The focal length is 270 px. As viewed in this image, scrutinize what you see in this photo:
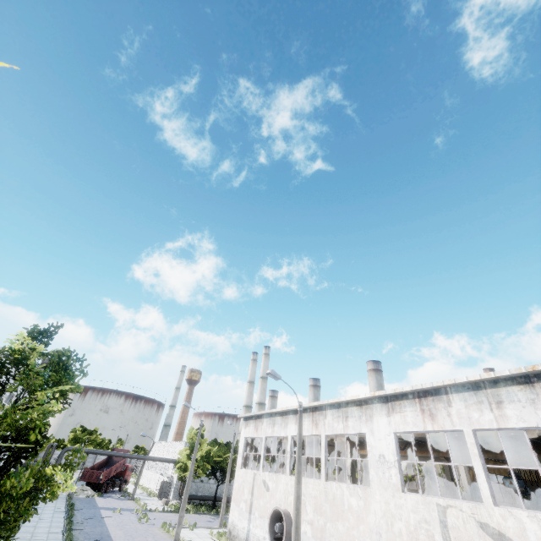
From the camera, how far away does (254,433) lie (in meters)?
26.6

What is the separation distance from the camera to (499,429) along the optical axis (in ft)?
37.5

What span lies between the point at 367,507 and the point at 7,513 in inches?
619

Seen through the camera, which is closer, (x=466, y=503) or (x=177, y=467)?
(x=466, y=503)

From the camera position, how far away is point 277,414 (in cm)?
2466

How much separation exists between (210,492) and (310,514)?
35.2 metres

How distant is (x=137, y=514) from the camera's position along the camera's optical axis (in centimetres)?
3055

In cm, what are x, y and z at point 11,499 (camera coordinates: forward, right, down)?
(785, -752, 664)

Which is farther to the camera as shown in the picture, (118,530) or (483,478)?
(118,530)

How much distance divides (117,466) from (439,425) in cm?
5121

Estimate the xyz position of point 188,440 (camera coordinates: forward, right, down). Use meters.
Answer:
(40.72, -12.41, 25.64)

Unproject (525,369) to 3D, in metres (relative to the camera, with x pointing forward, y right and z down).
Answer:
(11.00, 10.36, 4.04)

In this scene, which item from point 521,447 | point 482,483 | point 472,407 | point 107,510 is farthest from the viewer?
point 107,510

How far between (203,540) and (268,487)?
8695mm

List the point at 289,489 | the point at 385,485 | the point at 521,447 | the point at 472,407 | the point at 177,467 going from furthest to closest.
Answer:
the point at 177,467 → the point at 521,447 → the point at 289,489 → the point at 385,485 → the point at 472,407

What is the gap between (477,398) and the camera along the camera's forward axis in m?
12.4

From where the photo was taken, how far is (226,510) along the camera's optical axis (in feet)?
127

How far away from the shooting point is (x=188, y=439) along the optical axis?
4081 centimetres

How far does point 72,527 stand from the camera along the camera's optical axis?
22688 millimetres

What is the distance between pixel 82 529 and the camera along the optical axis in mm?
22562

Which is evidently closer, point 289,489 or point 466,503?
point 466,503

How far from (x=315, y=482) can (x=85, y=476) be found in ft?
134

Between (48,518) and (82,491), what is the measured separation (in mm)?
16087
